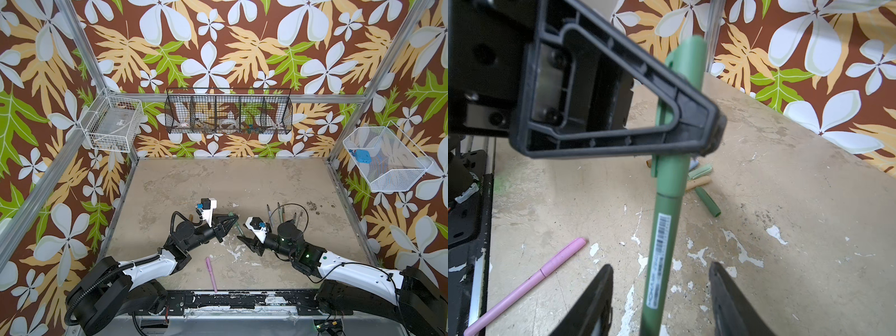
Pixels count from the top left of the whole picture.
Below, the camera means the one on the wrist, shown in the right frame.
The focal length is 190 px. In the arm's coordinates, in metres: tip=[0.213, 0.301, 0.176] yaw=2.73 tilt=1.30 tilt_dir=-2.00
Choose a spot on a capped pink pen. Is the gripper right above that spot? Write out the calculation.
Capped pink pen: at (528, 284)
Going straight down, the gripper lands at: (657, 275)
Gap right in the picture ≈ -0.150 m
Gap up in the picture ≈ 0.045 m, after correcting for the viewing angle (in raw pixels, the point is below the landing spot)
Picture right, in the arm's axes = (cos(yaw), sin(yaw)) = (cos(2.73), sin(2.73)) = (-0.916, 0.400)
Picture up, in the arm's axes = (-sin(yaw), cos(yaw)) = (-0.400, -0.916)
Move = gap right × picture right + gap up × picture up = -0.150 × (-0.916, 0.400) + 0.045 × (-0.400, -0.916) = (0.119, -0.101) m
Goal = tip + move = (0.213, 0.301) + (0.119, -0.101) = (0.332, 0.200) m
Length of the move = √(0.119² + (-0.101)²) = 0.156 m
Lined up (within 0.02 m)? 0.156 ≥ 0.02, so no
